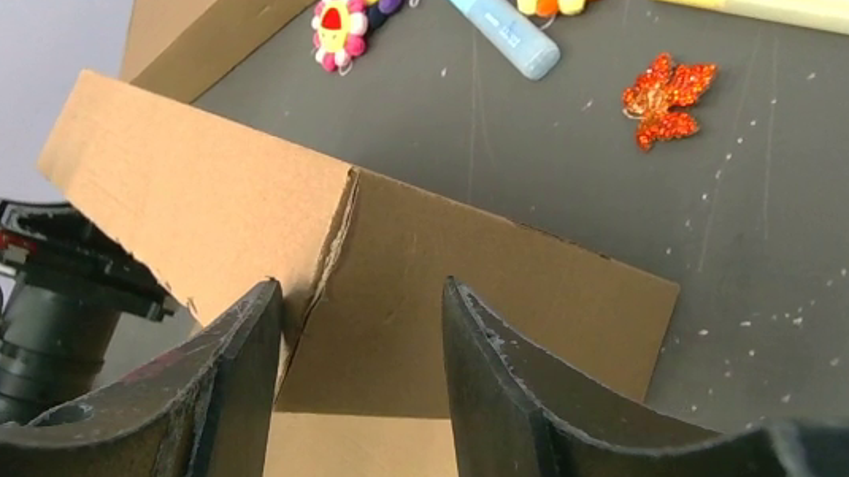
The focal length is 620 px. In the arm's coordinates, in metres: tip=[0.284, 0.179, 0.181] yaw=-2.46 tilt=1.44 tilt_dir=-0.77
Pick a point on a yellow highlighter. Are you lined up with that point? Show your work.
Yellow highlighter: at (840, 2)
Spot straight below the gripper: (363, 294)
Gap right in the image ≈ 0.117 m
Gap up in the image ≈ 0.135 m
Image right, in the arm's axes = (cos(yaw), sin(yaw)) = (cos(-2.46), sin(-2.46)) = (-0.777, -0.630)
Image up, in the arm's axes = (-sin(yaw), cos(yaw)) = (0.630, -0.777)
Move = gap right * image right + gap up * image up = 0.117 * (-0.777, -0.630) + 0.135 * (0.630, -0.777) = (-0.006, -0.179) m
Goal = tip + move = (0.284, 0.179) + (-0.006, -0.179) = (0.278, 0.000) m
Length of the move = sqrt((-0.006)^2 + (-0.179)^2) = 0.179 m
Lined up (within 0.02 m)? 0.179 >= 0.02, so no
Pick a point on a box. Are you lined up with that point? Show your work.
Box: at (218, 203)
Spot straight below the gripper: (363, 294)
Gap right in the image ≈ -0.046 m
Gap up in the image ≈ 0.037 m
Image right, in the arm's axes = (cos(yaw), sin(yaw)) = (cos(-2.46), sin(-2.46)) = (-0.777, -0.630)
Image up, in the arm's axes = (-sin(yaw), cos(yaw)) = (0.630, -0.777)
Move = gap right * image right + gap up * image up = -0.046 * (-0.777, -0.630) + 0.037 * (0.630, -0.777) = (0.059, 0.000) m
Goal = tip + move = (0.284, 0.179) + (0.059, 0.000) = (0.343, 0.179) m
Length of the move = sqrt(0.059^2 + 0.000^2) = 0.059 m
Lined up (within 0.02 m)? 0.059 >= 0.02, so no
